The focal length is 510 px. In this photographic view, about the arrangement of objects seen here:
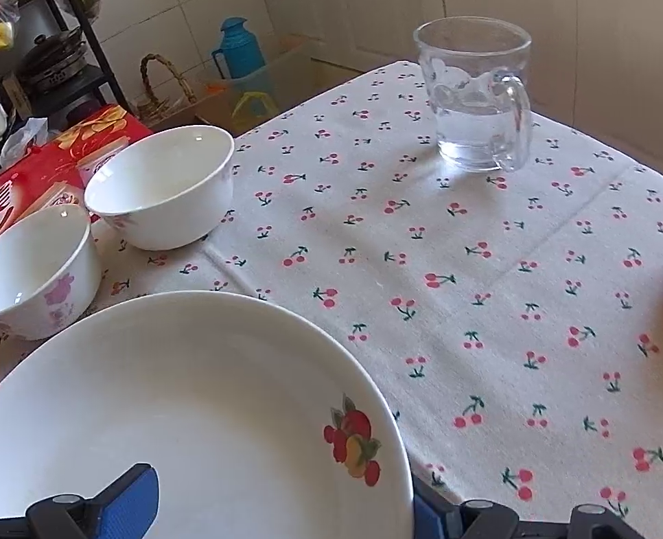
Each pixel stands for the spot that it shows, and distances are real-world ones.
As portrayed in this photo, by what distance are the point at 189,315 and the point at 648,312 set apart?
0.245 metres

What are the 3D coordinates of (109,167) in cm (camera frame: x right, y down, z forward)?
(-16.5, -8.3, 35.9)

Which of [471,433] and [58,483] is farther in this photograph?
[471,433]

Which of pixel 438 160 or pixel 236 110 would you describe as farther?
pixel 236 110

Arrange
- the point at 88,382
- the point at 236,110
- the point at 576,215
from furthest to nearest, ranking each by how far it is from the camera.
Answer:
the point at 236,110
the point at 576,215
the point at 88,382

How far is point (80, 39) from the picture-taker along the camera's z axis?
4.151ft

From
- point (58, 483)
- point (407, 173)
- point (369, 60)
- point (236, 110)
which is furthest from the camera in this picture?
point (369, 60)

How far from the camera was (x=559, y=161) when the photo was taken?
0.353m

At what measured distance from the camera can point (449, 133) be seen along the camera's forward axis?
1.167ft

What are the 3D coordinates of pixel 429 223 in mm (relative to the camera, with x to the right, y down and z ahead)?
(64, -31, 329)

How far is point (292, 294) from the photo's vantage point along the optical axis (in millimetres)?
303

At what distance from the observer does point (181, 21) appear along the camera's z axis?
159.0 cm

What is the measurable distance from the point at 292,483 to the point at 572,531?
0.293 ft

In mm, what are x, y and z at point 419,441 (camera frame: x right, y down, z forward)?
(42, 77, 223)

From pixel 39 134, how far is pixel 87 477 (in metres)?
1.102

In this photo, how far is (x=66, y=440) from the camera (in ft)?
0.519

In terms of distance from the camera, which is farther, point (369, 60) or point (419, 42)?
point (369, 60)

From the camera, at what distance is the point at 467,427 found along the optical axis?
22.4cm

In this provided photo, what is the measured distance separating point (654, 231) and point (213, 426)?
300mm

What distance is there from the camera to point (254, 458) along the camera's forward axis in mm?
151

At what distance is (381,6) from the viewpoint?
1.338 meters

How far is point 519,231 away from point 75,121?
58.99 inches

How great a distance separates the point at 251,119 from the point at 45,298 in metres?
1.224
